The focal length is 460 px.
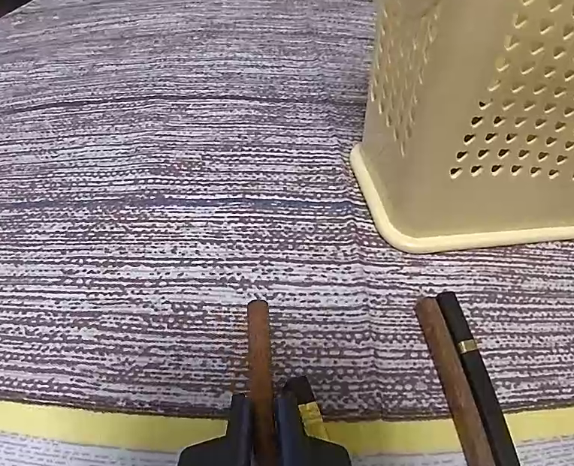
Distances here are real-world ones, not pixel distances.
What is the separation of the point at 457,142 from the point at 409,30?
0.038 metres

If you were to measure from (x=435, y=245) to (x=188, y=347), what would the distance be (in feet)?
0.321

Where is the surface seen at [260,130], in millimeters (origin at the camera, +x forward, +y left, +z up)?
(214, 12, 48)

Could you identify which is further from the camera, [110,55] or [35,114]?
[110,55]

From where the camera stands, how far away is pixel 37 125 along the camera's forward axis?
215 millimetres

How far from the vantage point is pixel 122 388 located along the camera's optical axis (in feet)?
0.421

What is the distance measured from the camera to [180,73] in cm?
24.8

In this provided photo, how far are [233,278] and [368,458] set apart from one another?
7.5cm

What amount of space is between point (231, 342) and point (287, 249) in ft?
0.140

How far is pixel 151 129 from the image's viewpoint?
0.693ft

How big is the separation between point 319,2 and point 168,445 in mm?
334

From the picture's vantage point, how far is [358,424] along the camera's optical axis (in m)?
0.126

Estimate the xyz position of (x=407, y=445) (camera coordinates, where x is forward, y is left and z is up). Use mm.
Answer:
(122, -36, -62)

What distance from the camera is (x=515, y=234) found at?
176mm

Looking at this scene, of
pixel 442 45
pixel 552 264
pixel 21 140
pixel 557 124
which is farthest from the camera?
pixel 21 140

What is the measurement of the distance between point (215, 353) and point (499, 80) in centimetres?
11.8

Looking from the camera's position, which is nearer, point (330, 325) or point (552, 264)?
point (330, 325)

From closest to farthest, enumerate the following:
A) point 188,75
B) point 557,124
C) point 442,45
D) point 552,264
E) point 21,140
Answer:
point 442,45
point 557,124
point 552,264
point 21,140
point 188,75

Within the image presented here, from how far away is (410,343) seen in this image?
14.6 cm

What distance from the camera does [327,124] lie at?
0.221 meters

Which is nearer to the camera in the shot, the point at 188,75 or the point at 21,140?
the point at 21,140

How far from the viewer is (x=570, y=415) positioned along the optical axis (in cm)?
12.9

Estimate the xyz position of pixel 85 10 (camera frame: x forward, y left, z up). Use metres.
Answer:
(0.323, 0.161, 0.189)
